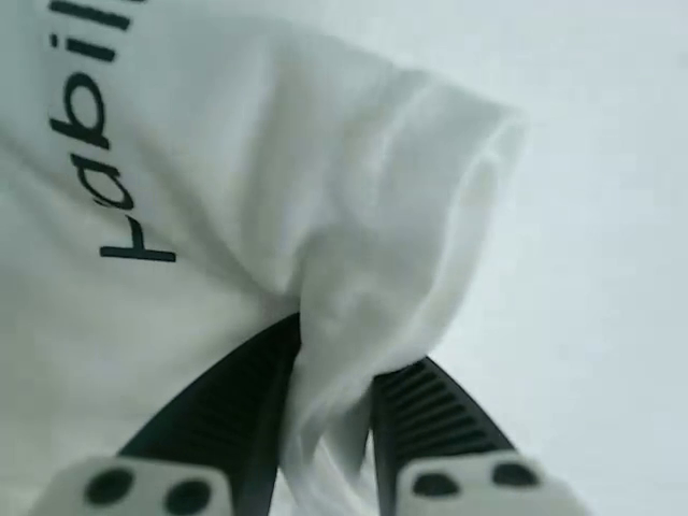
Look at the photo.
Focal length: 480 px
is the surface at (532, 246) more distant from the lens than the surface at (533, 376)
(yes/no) no
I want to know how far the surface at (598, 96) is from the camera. ~11.4 centimeters
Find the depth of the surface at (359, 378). ~10.8 centimeters
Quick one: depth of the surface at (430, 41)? ~11.1 centimeters
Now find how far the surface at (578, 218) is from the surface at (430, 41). ~5.8 centimeters
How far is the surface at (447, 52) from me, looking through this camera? ~11.0 centimeters
